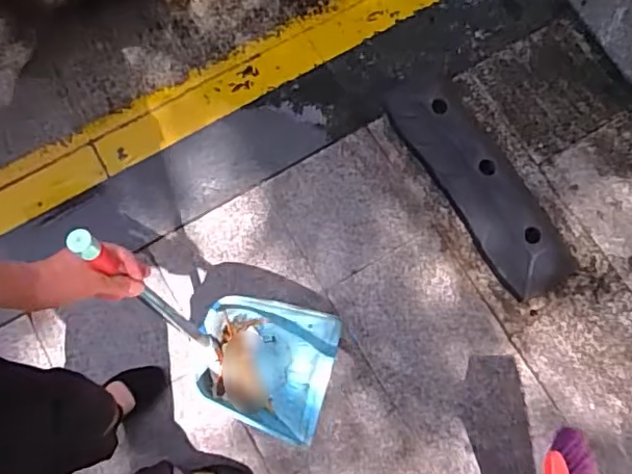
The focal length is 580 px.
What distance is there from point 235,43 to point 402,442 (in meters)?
1.026

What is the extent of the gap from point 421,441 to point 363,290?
33.7 centimetres

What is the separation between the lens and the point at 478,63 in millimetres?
1423

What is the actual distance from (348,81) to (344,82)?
0.011 meters

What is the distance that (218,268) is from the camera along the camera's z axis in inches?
51.78

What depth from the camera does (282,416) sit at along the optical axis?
1168 mm

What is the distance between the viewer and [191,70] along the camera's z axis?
1.447m

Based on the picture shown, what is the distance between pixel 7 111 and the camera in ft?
4.677

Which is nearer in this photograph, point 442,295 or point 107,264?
point 107,264

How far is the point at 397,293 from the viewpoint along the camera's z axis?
129.6cm

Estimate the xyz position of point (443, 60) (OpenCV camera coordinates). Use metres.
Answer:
(0.314, -0.434, 1.434)

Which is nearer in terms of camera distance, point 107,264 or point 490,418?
point 107,264

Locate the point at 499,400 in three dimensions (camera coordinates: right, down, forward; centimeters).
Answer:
(38.7, 34.5, 122.6)

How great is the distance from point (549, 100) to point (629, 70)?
0.735ft

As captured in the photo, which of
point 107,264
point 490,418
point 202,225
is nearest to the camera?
point 107,264

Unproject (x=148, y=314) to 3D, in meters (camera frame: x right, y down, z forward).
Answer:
(-0.377, 0.174, 1.308)

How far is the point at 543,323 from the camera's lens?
50.02 inches

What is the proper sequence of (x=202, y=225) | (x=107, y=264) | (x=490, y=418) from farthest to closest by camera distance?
(x=202, y=225), (x=490, y=418), (x=107, y=264)

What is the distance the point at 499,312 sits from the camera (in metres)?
1.280

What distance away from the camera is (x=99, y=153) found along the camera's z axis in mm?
1388

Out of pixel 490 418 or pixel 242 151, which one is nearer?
pixel 490 418

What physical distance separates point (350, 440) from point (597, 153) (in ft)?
2.867

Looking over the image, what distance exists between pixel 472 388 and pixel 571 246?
0.399m
